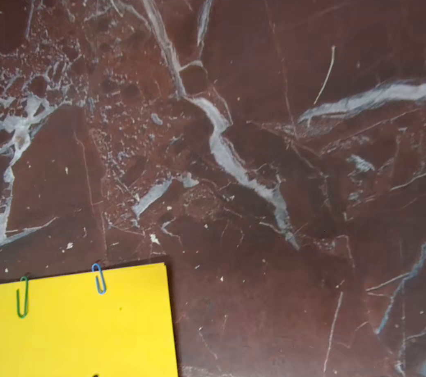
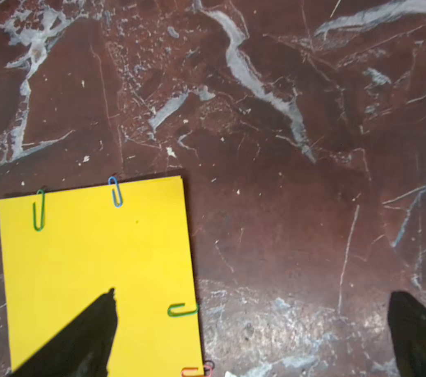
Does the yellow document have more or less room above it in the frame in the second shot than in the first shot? less
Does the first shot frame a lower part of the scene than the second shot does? no
